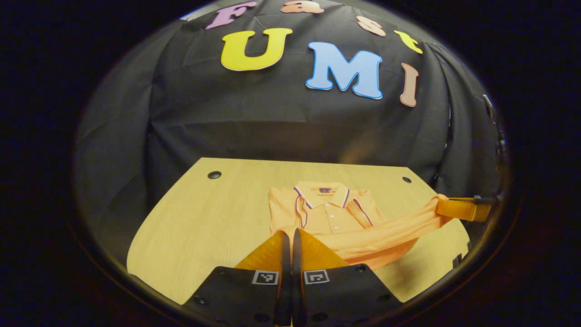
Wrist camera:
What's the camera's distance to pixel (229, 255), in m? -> I'd estimate 0.229 m.
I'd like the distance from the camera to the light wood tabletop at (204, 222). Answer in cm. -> It's 29.6 cm away.
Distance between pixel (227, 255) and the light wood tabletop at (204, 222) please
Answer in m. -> Approximately 0.120 m.
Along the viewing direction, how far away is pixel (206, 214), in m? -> Roughly 0.325 m from the viewpoint.
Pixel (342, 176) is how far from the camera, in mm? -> 568 mm or so.
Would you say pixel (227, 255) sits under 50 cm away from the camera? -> Yes
